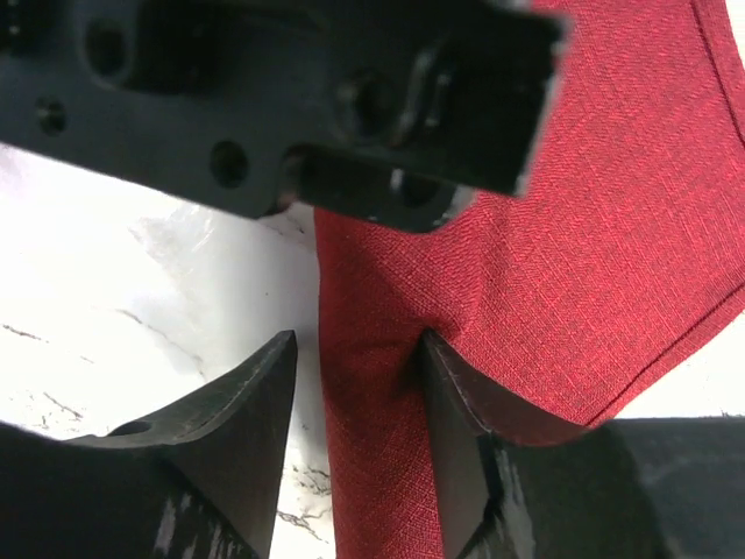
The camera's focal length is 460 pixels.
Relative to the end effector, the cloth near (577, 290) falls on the right.
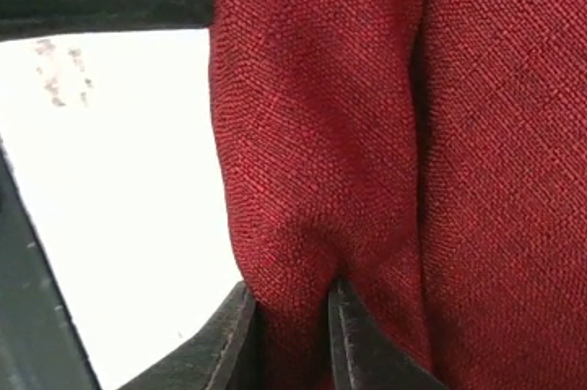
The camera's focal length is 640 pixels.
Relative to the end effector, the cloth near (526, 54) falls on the right.
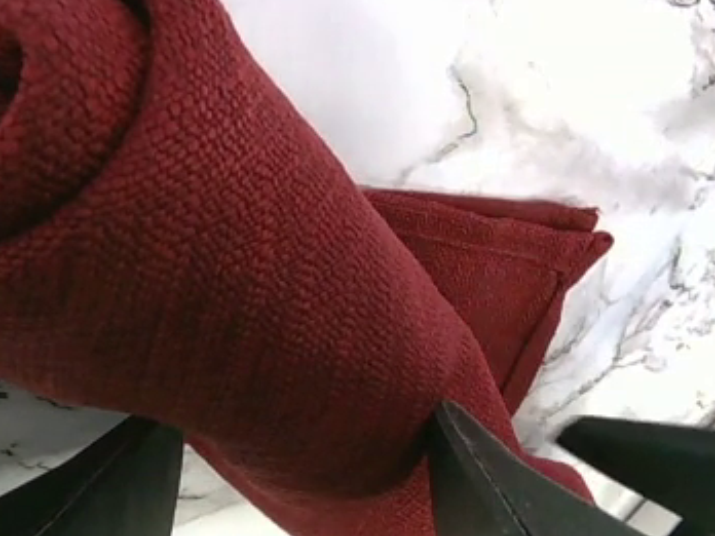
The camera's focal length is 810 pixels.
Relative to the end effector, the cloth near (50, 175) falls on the left.
